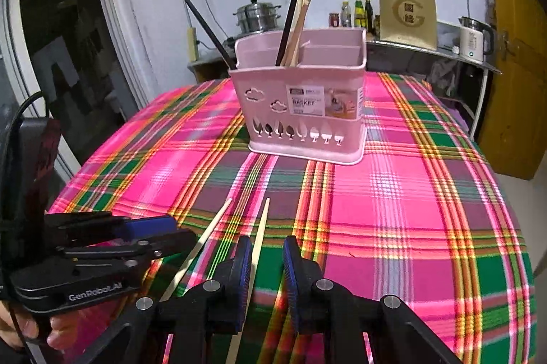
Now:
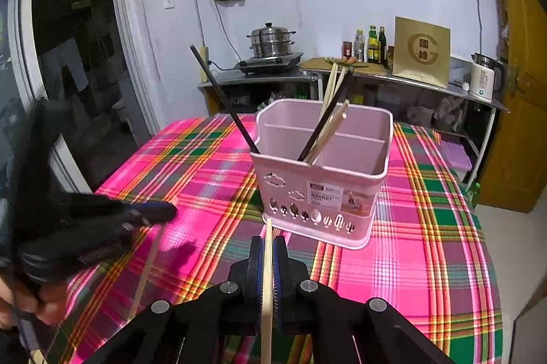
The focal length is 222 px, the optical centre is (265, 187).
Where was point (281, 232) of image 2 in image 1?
[268, 157]
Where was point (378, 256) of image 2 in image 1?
[375, 170]
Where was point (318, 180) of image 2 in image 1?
[297, 82]
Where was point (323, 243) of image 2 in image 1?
[313, 161]
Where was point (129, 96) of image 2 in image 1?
[120, 84]
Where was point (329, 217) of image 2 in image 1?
[315, 128]
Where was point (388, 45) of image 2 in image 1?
[375, 14]
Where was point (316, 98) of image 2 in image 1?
hidden
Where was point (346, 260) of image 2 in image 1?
[339, 174]
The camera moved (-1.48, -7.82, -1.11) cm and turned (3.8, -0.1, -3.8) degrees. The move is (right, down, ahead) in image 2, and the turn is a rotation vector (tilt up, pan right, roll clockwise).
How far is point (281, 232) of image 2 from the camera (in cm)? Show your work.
Match in image 1: (268, 157)
Lens distortion: small
With the camera's turn undone = (268, 157) rotated by (-3.8, 0.1, 3.8) degrees = (270, 172)
Shift in y = 172 - 232 = -60 px
Pixels from centre = 172 - 187 = -15 px
Depth = (focal length * move down - pixels from centre * move ahead) / shift = (222 * (-7.82) - (-15) * (-1.11)) / (-60) = (-1736.04 - 16.65) / (-60) = -1752.69 / (-60) = 29.2 cm
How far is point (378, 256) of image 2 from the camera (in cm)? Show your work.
Match in image 1: (375, 170)
Lens distortion: too large to triangulate
Depth ~ 22.9 cm
